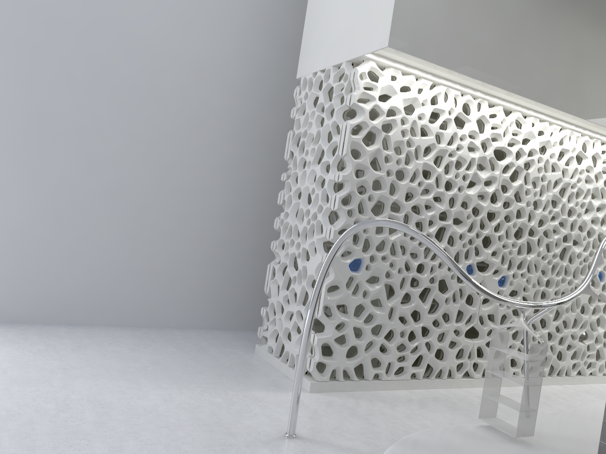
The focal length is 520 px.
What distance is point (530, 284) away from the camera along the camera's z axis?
6158mm

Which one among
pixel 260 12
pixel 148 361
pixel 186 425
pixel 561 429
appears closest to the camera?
pixel 186 425

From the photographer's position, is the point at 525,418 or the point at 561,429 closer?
the point at 525,418

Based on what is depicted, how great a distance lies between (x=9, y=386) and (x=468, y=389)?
4.42m

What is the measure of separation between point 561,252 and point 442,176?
2306mm

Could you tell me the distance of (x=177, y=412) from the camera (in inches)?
154

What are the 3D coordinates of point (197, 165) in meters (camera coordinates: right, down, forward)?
(-1.30, -0.76, 6.44)

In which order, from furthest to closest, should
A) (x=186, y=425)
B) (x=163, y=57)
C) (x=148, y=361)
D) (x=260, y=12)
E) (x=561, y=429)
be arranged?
(x=260, y=12) > (x=163, y=57) > (x=148, y=361) > (x=561, y=429) > (x=186, y=425)

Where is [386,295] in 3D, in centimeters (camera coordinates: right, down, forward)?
(87, 72, 548)

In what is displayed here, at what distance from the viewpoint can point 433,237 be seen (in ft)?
17.6

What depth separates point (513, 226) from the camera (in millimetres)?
5993

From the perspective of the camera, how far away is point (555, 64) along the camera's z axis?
5.45 meters

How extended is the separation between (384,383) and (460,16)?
11.7 feet

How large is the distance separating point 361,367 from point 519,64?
3.48 meters

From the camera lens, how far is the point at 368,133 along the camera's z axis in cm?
627

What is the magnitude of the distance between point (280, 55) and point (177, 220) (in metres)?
2.53

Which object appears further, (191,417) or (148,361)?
(148,361)

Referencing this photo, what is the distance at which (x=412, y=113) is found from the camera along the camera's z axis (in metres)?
5.26

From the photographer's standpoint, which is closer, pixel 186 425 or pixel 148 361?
pixel 186 425

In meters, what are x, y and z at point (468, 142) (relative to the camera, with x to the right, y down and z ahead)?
(1.74, -0.88, 5.49)

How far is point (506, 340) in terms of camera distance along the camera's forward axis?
14.0ft

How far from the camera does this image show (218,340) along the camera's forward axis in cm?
622

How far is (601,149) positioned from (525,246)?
1.76m
